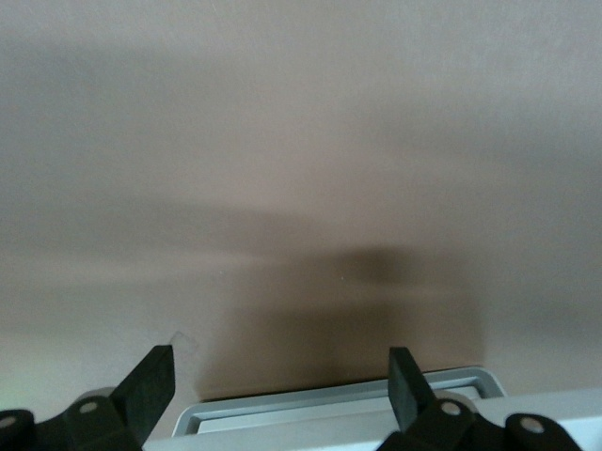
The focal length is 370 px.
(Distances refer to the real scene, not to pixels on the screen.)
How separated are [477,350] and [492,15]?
0.258m

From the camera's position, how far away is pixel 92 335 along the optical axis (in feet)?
1.048

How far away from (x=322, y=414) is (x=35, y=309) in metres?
0.263

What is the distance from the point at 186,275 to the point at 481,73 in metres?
0.248

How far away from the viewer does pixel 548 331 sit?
1.001ft

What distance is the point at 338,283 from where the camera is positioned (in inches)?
11.34

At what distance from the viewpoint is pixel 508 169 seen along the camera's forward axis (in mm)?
244

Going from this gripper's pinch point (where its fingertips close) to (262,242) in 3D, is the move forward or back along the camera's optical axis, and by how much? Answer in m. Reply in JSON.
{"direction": "forward", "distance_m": 0.109}

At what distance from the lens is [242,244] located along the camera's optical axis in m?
0.274

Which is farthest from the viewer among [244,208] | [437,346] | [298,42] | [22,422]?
[437,346]

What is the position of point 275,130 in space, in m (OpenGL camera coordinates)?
(-0.019, 0.064, -0.235)

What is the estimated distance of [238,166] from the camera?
0.247 meters

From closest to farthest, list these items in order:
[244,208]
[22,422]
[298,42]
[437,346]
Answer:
[22,422] → [298,42] → [244,208] → [437,346]

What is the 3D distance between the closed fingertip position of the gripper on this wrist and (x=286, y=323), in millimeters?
145

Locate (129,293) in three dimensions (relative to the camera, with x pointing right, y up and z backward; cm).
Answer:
(-14.3, -5.2, -29.7)

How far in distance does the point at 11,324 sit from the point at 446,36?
1.325 ft

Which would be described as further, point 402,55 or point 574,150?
point 574,150

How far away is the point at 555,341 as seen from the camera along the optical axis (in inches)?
12.21

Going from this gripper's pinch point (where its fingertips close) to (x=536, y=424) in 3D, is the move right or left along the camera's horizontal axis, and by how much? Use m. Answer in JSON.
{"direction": "right", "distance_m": 0.071}

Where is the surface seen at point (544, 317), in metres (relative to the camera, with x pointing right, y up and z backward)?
(0.198, -0.072, -0.298)

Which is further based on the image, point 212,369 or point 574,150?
point 212,369

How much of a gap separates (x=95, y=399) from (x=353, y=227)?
192mm

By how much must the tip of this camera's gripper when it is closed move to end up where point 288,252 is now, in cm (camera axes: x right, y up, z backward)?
(-0.1, 4.5, -11.2)

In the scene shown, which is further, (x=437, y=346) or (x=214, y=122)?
(x=437, y=346)

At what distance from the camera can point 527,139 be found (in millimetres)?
234

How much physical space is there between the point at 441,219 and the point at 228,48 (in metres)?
0.181

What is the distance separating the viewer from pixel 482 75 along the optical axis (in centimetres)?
21.8
